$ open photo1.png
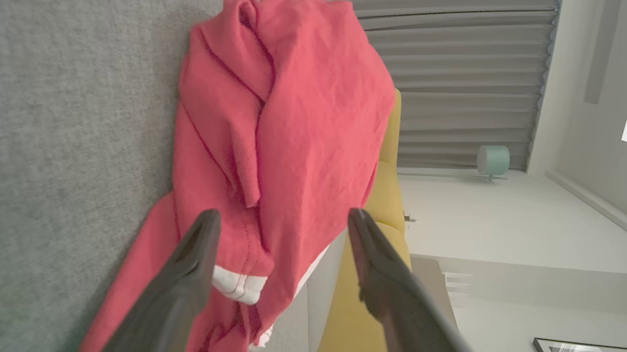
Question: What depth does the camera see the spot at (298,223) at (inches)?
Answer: 5.4

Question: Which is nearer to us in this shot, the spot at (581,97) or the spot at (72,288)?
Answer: spot at (72,288)

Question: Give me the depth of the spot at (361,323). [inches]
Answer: 40.3

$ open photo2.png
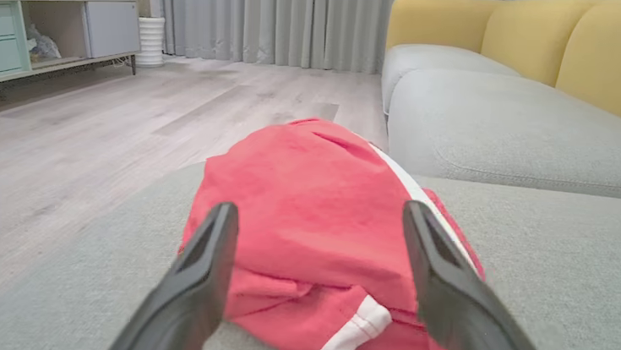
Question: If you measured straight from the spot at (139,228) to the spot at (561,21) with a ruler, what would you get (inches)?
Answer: 68.8

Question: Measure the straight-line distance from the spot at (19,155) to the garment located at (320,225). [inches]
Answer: 61.6

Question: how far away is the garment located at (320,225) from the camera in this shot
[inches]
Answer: 10.0

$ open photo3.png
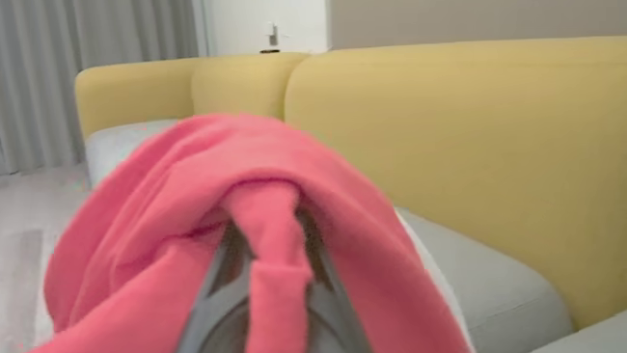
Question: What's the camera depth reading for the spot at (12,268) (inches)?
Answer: 62.5

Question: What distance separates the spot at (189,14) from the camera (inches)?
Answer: 134.9

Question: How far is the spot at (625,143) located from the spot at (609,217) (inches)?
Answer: 4.3

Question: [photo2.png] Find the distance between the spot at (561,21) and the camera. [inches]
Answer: 61.2

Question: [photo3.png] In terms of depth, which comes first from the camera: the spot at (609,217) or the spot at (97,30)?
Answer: spot at (609,217)

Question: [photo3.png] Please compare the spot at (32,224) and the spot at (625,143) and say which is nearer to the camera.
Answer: spot at (625,143)

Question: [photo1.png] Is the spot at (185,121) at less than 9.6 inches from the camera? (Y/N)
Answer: Y

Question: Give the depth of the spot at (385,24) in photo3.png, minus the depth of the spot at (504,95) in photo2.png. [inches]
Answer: 19.1

